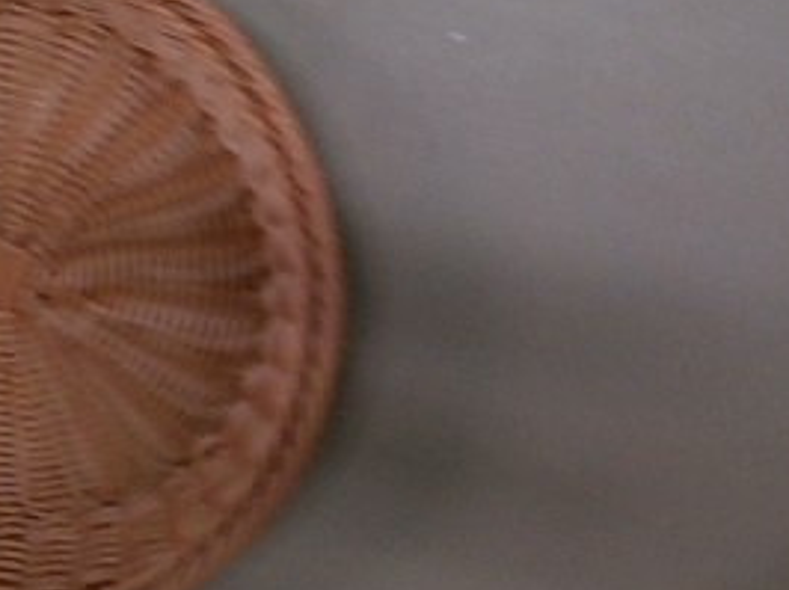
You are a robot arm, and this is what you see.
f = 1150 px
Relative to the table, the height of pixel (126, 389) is 0.6in.
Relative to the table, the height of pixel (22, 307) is 0.6in.
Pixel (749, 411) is 0.0in above the table.
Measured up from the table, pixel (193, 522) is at 1.5in.
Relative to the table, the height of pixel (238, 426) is 1.2in.
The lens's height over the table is 18.9in.
